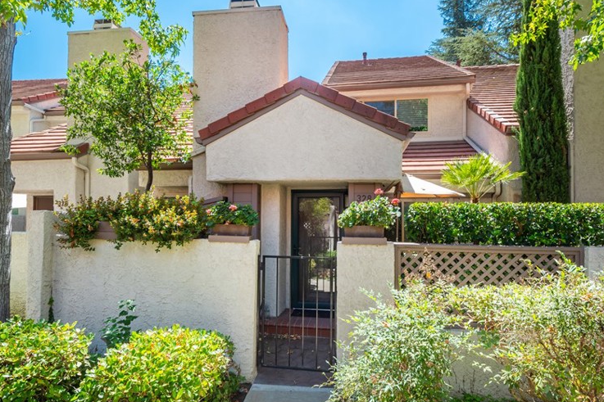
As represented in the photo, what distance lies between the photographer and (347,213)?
586 cm

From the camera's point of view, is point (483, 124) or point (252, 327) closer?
point (252, 327)

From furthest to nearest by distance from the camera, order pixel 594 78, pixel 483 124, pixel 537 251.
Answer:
pixel 483 124
pixel 594 78
pixel 537 251

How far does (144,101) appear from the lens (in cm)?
840

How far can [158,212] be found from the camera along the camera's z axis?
6.21 meters

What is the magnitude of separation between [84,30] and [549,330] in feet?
47.8

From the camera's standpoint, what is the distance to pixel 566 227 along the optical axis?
5761 millimetres

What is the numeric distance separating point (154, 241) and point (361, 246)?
11.7 feet

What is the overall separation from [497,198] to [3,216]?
12413 mm

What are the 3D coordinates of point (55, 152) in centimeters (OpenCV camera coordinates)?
(-752, -148, 1071)

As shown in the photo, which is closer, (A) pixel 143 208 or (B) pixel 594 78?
(A) pixel 143 208

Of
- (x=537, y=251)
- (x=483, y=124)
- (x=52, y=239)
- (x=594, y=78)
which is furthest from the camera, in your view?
(x=483, y=124)

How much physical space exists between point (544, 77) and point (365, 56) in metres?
8.75

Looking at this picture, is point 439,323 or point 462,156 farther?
point 462,156

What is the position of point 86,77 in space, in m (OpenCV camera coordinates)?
(-5.22, -3.00, 8.47)

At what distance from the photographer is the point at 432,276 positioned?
5205mm

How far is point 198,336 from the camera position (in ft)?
17.1

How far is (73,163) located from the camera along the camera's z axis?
1073 centimetres

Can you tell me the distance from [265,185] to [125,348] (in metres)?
5.08

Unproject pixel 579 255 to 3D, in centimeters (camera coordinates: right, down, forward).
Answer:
(423, 84, 550)

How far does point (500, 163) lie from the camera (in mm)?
11235

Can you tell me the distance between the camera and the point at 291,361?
6.72m

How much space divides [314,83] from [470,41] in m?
19.8
